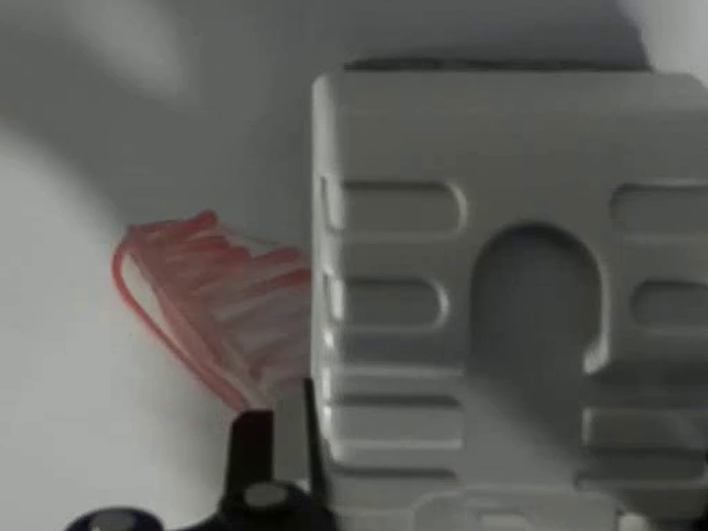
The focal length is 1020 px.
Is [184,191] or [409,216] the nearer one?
[409,216]

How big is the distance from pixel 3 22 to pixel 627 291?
11.1cm

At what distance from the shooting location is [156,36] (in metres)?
0.17

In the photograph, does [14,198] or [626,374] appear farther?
[14,198]

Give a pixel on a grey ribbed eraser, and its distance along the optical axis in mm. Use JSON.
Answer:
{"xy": [533, 147], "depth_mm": 135}

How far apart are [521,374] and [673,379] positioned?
21mm

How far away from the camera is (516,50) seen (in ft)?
0.58

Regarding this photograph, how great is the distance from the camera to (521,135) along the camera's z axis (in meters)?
0.14

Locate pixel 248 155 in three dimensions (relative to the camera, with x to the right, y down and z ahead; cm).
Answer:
(-1.9, -2.0, 18.5)

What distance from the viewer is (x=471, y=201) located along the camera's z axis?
0.13 metres

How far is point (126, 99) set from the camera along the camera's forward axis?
0.18 metres

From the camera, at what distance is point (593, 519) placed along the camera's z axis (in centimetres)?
14.2

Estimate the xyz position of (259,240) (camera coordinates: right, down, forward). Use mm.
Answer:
(-18, -5, 193)

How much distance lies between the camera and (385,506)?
0.458 ft

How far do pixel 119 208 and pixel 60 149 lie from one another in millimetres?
15

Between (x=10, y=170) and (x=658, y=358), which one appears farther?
(x=10, y=170)

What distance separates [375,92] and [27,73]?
0.229 feet

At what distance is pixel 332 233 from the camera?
5.31 inches
